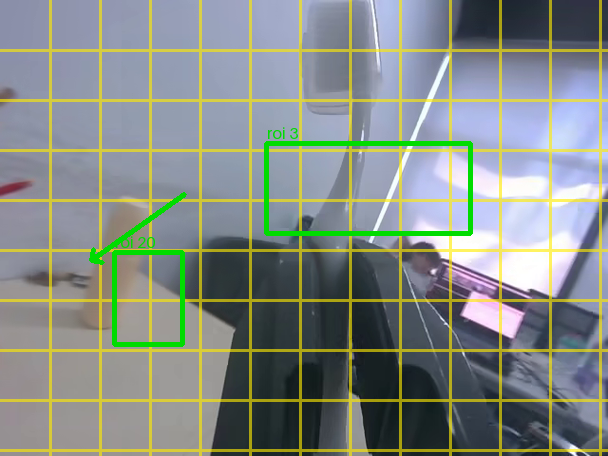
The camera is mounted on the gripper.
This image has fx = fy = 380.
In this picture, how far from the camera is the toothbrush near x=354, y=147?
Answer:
around 0.113 m
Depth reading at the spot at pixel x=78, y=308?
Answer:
around 0.547 m
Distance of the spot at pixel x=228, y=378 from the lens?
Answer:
around 0.064 m
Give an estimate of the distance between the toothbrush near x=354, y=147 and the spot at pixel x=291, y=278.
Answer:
around 0.054 m
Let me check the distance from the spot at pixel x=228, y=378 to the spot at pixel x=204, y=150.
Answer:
around 0.873 m
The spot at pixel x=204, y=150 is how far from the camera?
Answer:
around 0.881 m
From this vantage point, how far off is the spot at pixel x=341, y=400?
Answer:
around 0.093 m
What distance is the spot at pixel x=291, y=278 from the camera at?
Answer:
around 0.075 m
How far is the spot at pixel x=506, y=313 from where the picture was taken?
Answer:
around 1.447 m
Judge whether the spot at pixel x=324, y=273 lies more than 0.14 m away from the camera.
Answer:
no
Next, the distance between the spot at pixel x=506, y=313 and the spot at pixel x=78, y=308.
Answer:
around 1.453 m
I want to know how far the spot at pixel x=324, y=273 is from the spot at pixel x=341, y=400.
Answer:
around 0.033 m
